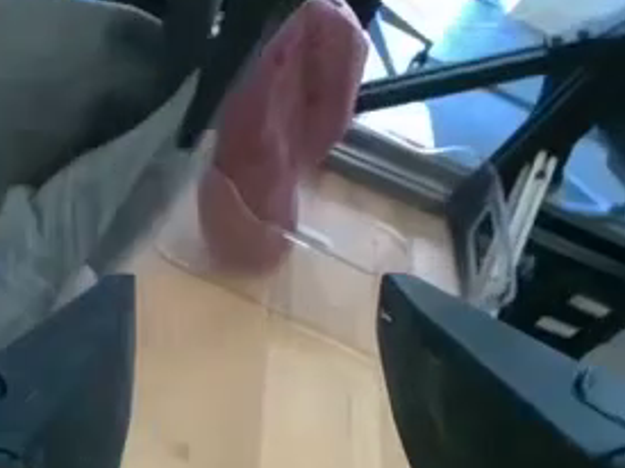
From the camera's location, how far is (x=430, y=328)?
0.09m

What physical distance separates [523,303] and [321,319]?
0.34 meters

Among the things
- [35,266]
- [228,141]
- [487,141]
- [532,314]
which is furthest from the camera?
[532,314]

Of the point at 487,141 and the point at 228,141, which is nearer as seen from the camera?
the point at 228,141

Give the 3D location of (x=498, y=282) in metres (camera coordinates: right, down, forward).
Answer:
(0.161, 0.042, 0.690)

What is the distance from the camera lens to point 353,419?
55.0cm

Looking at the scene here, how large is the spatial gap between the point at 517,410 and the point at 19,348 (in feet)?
0.16

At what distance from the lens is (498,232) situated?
2.268 feet

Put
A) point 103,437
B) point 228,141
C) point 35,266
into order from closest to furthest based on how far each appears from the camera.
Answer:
point 103,437 → point 35,266 → point 228,141

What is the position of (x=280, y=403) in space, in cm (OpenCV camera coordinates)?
(-2.4, 11.7, 52.4)

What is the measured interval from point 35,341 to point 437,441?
0.05 metres

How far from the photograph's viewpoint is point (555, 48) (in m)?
0.62

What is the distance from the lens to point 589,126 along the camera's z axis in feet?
2.19

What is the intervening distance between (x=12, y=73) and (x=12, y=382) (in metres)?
0.15

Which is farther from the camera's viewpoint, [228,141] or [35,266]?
[228,141]

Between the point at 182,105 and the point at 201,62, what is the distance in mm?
12

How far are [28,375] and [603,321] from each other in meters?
0.86

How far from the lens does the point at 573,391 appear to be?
7.5 cm

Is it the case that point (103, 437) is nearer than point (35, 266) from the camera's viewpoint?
Yes

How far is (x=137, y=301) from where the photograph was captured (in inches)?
20.10

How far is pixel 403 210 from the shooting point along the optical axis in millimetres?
740

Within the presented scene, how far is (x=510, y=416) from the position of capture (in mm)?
76

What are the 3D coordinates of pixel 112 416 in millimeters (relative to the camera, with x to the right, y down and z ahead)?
(-24, 22, 87)
